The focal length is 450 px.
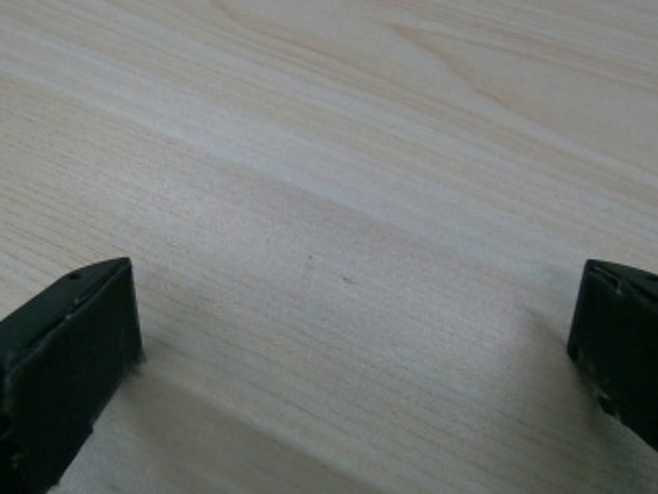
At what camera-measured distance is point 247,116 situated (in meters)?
0.128

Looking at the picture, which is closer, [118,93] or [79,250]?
[79,250]

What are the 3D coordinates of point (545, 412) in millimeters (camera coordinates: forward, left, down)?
(94, -45, 34)

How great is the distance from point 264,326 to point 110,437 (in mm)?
38

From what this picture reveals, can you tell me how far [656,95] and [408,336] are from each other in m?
0.109

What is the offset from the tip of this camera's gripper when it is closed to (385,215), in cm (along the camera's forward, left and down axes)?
(0.2, -0.9, -1.5)

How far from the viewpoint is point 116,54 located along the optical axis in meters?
0.139

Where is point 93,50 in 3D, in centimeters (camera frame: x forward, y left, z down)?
(13.9, 7.5, -6.3)

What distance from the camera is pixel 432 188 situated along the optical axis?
11.8 cm

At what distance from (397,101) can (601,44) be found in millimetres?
72

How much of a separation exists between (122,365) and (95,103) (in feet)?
0.286

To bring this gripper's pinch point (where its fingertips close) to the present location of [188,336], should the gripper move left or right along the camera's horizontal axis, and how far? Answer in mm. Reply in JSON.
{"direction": "left", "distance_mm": 36}

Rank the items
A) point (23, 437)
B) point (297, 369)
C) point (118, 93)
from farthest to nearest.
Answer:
point (118, 93), point (297, 369), point (23, 437)

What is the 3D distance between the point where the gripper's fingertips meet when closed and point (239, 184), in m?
0.037

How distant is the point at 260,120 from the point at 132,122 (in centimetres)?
3.7

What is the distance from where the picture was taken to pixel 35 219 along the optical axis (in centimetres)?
11.1

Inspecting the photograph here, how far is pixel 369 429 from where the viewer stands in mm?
91

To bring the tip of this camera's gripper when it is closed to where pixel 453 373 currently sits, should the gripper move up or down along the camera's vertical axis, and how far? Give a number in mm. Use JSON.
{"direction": "down", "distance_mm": 21}

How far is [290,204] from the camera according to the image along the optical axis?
0.377 feet

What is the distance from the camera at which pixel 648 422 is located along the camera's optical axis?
0.071 metres

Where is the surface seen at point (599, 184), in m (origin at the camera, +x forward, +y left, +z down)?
(0.120, -0.072, -0.017)

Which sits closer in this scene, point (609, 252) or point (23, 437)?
point (23, 437)

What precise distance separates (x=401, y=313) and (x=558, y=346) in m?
0.035

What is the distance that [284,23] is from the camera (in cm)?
14.6

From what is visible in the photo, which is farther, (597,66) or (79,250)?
(597,66)

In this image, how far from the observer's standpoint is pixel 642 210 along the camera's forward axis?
0.117 meters

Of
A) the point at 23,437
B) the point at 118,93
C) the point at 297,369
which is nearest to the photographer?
the point at 23,437
